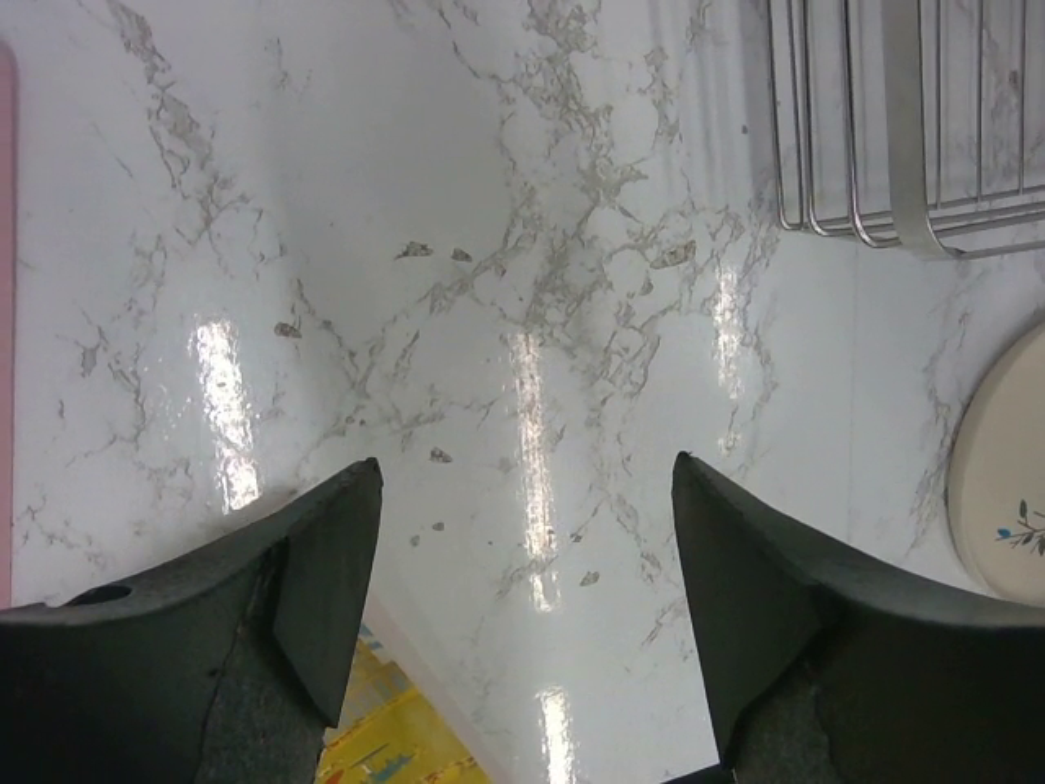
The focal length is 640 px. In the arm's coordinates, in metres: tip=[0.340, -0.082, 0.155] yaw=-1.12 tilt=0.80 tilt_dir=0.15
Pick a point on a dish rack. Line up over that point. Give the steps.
Dish rack: at (908, 113)
Spot straight below the gripper: (430, 398)
Error right in the picture ≈ 0.149 m
Error up in the picture ≈ 0.106 m
Picture right, in the arm's axes = (cos(yaw), sin(yaw)) = (cos(-1.12), sin(-1.12)) = (0.436, -0.900)
Picture up, in the arm's axes = (-sin(yaw), cos(yaw)) = (0.900, 0.436)
Move = error right × picture right + error up × picture up = 0.149 × (0.436, -0.900) + 0.106 × (0.900, 0.436) = (0.160, -0.088) m
Target = tip + move = (0.340, -0.082) + (0.160, -0.088) = (0.500, -0.170) m
Length of the move = √(0.160² + (-0.088)²) = 0.183 m
Lined up to begin with (within 0.02 m)? 0.183 ≥ 0.02, so no
